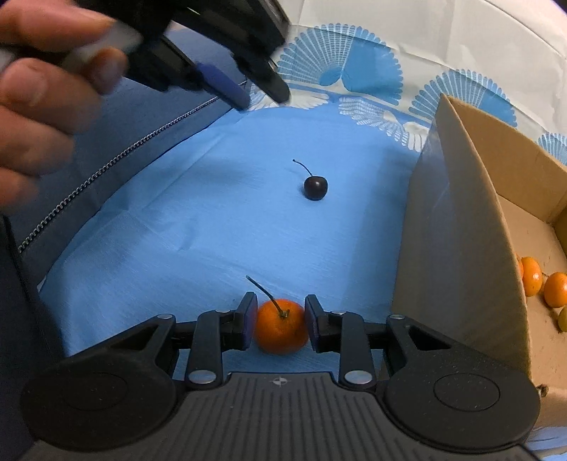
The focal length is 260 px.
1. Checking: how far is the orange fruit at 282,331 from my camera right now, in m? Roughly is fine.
0.13 m.
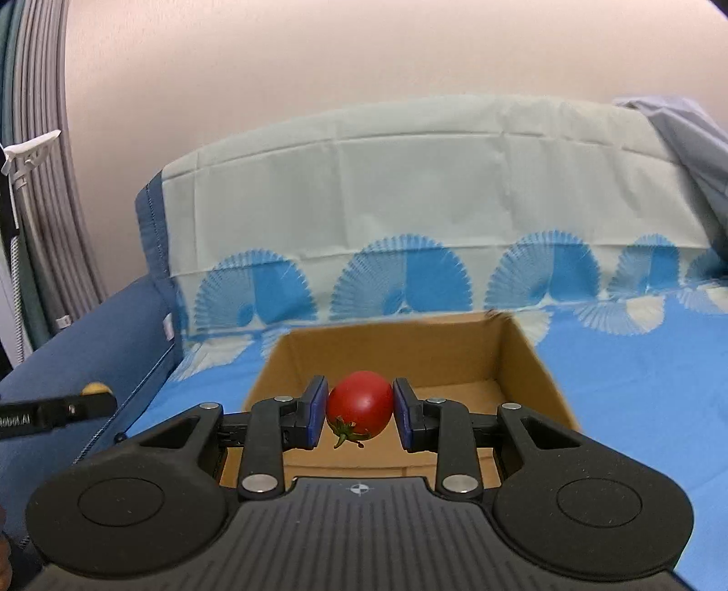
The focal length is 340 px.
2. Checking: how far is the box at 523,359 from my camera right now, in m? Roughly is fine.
0.34 m.
